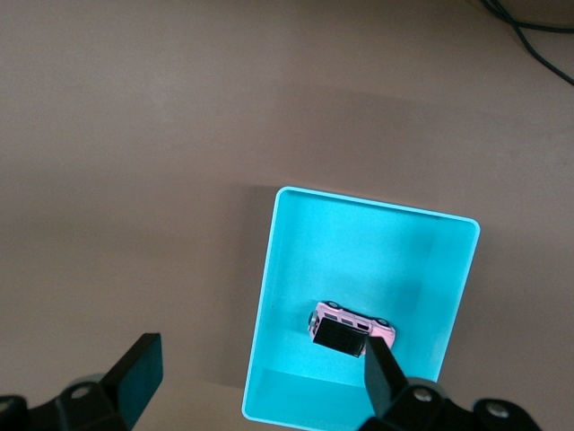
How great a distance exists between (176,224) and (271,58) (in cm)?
27.6

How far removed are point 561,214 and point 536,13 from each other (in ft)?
0.888

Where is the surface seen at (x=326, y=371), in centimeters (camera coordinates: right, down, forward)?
(6.1, 24.8, 55.6)

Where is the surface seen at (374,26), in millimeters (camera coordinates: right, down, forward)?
(114, -255, 461)

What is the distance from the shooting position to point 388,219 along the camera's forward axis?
50.7 cm

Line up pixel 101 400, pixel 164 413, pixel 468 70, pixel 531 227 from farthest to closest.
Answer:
pixel 164 413 → pixel 531 227 → pixel 468 70 → pixel 101 400

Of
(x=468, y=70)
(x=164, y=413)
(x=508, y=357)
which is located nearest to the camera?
(x=468, y=70)

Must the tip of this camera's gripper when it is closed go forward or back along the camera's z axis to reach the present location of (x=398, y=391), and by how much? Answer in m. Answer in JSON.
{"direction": "back", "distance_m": 0.052}

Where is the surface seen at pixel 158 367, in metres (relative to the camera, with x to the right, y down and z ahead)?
(-0.055, 0.063, 0.145)

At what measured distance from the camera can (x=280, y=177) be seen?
1.654 ft

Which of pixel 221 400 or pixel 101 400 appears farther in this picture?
pixel 221 400

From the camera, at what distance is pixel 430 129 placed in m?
0.480

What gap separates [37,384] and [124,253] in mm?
294

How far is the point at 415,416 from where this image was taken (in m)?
0.095

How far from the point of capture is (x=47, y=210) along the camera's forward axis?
1.754 ft

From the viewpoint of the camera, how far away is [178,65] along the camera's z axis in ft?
1.592

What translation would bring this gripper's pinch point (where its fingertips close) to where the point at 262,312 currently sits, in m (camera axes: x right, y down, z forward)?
(-0.024, 0.065, 0.293)

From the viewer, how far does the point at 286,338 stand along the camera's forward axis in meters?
0.551

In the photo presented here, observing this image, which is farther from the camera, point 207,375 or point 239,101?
point 207,375

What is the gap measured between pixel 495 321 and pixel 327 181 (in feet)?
1.092

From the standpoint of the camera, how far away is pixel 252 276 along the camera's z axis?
0.533 meters

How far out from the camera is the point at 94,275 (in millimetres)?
549

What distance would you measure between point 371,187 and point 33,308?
22.71 inches

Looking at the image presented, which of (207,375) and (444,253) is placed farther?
(207,375)

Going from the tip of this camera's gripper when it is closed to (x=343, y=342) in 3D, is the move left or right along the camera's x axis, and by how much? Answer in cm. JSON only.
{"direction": "right", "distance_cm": 8.7}

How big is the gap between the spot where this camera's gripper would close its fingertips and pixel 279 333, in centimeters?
40.6

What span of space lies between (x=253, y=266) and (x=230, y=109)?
232mm
